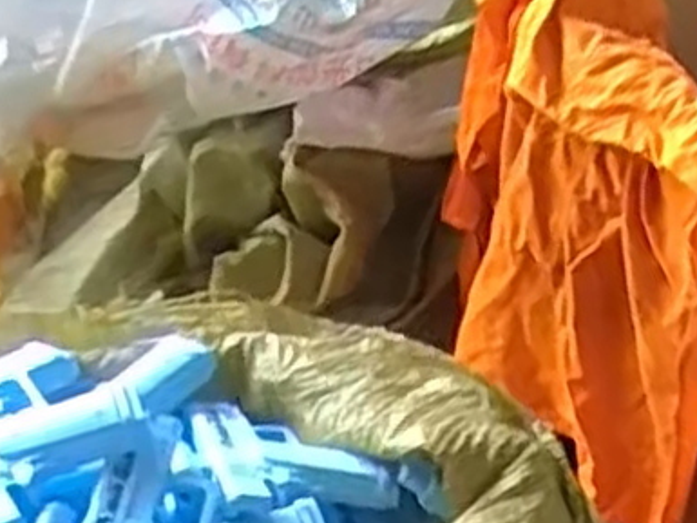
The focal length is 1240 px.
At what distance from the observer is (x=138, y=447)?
66.8cm

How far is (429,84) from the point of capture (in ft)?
4.339

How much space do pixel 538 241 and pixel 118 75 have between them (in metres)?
0.521

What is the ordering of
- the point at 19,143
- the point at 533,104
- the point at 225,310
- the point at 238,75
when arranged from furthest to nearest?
the point at 19,143, the point at 238,75, the point at 533,104, the point at 225,310

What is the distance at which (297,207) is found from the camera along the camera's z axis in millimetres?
1212

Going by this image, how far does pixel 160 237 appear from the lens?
1.319 m

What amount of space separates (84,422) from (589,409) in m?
0.500

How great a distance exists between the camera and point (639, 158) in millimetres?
918

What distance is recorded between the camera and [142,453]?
2.201 feet

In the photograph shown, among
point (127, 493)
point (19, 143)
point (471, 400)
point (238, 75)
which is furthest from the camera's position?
point (19, 143)

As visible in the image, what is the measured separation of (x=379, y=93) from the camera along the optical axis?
4.273 ft

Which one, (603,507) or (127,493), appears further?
(603,507)

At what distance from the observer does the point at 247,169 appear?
1238 millimetres

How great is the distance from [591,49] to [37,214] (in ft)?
2.624

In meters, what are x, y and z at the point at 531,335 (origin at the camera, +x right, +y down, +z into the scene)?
(0.160, 0.065, 1.091)

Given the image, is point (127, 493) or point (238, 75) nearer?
point (127, 493)

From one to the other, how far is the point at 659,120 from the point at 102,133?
0.708 metres

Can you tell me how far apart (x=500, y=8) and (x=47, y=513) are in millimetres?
588

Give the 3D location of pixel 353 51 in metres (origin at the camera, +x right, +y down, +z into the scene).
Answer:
(0.005, -0.208, 1.215)

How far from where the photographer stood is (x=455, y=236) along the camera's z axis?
4.003 feet

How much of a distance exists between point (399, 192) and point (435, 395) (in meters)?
0.558

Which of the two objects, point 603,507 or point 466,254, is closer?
point 603,507

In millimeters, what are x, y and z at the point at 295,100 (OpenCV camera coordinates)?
(-54, -165, 1260)
